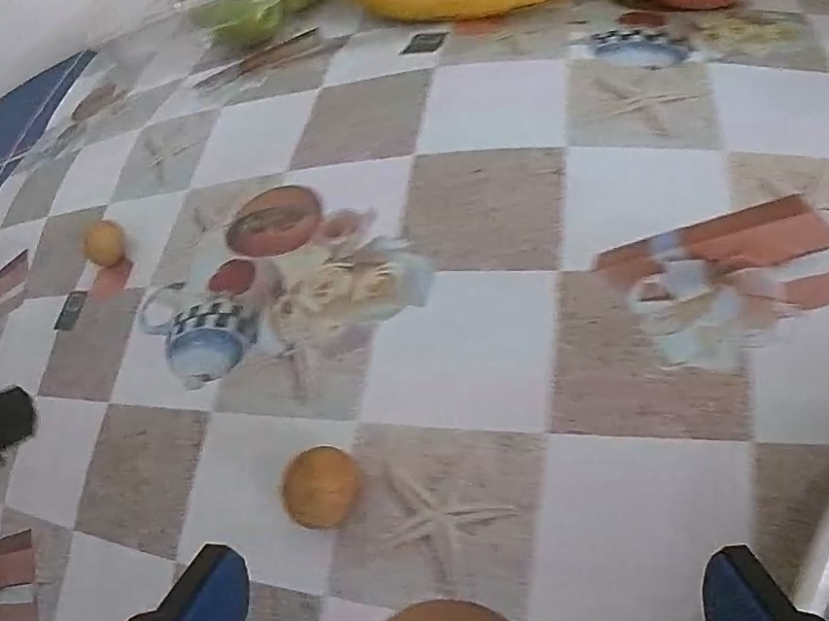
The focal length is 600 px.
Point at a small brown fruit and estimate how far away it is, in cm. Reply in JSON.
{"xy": [320, 484], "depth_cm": 17.3}
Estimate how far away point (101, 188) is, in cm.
30.2
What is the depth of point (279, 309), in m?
0.230
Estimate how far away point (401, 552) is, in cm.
18.1
